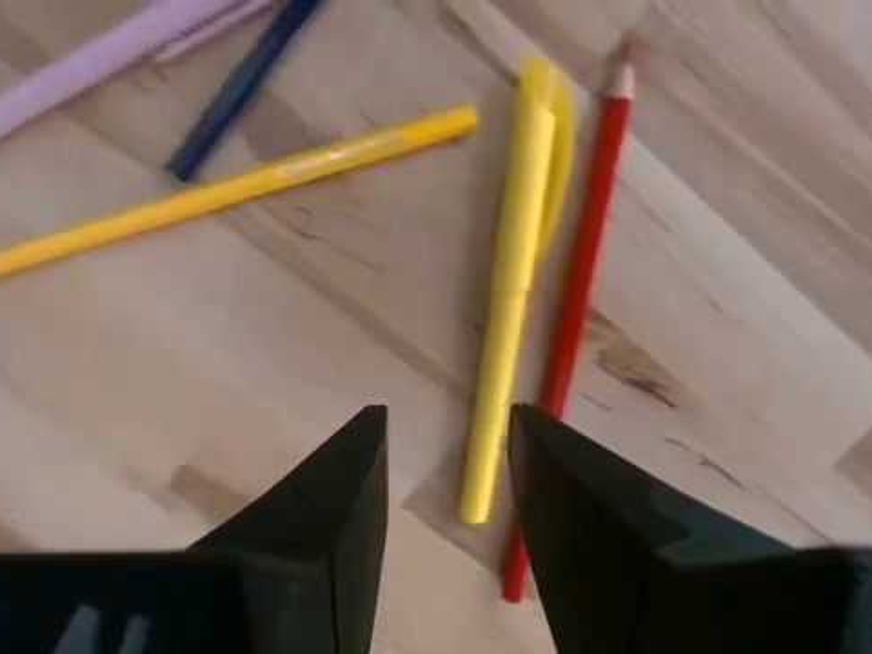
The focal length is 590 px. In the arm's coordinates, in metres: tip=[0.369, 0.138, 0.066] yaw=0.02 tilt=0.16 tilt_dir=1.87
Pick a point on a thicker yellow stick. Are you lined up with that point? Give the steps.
Thicker yellow stick: at (513, 289)
Where the gripper would land: (444, 339)
Gap right in the picture ~ 0.019 m
Gap up in the picture ~ 0.017 m
Picture right, in the arm's axes = (cos(yaw), sin(yaw)) = (cos(0.02), sin(0.02)) = (1.000, 0.020)
Picture up, in the arm's axes = (-sin(yaw), cos(yaw)) = (-0.020, 1.000)
Move = gap right * picture right + gap up * picture up = 0.019 * (1.000, 0.020) + 0.017 * (-0.020, 1.000) = (0.019, 0.017) m
Target = tip + move = (0.369, 0.138) + (0.019, 0.017) = (0.388, 0.155) m
Distance to move = sqrt(0.019**2 + 0.017**2) = 0.025 m
Lined up (within 0.02 m)? 0.025 >= 0.02, so no
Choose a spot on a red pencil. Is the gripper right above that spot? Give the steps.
Red pencil: at (580, 273)
Where the gripper would land: (444, 339)
Gap right in the picture ~ 0.040 m
Gap up in the picture ~ 0.020 m
Picture right, in the arm's axes = (cos(yaw), sin(yaw)) = (cos(0.02), sin(0.02)) = (1.000, 0.020)
Picture up, in the arm's axes = (-sin(yaw), cos(yaw)) = (-0.020, 1.000)
Move = gap right * picture right + gap up * picture up = 0.040 * (1.000, 0.020) + 0.020 * (-0.020, 1.000) = (0.040, 0.021) m
Target = tip + move = (0.369, 0.138) + (0.040, 0.021) = (0.409, 0.159) m
Distance to move = sqrt(0.040**2 + 0.021**2) = 0.045 m
Lined up (within 0.02 m)? 0.045 >= 0.02, so no
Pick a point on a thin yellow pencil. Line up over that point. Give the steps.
Thin yellow pencil: at (217, 193)
Where the gripper would land: (444, 339)
Gap right in the picture ~ -0.065 m
Gap up in the picture ~ 0.043 m
Picture right, in the arm's axes = (cos(yaw), sin(yaw)) = (cos(0.02), sin(0.02)) = (1.000, 0.020)
Picture up, in the arm's axes = (-sin(yaw), cos(yaw)) = (-0.020, 1.000)
Move = gap right * picture right + gap up * picture up = -0.065 * (1.000, 0.020) + 0.043 * (-0.020, 1.000) = (-0.066, 0.042) m
Target = tip + move = (0.369, 0.138) + (-0.066, 0.042) = (0.303, 0.180) m
Distance to move = sqrt((-0.066)**2 + 0.042**2) = 0.078 m
Already lined up (within 0.02 m)? 0.078 >= 0.02, so no
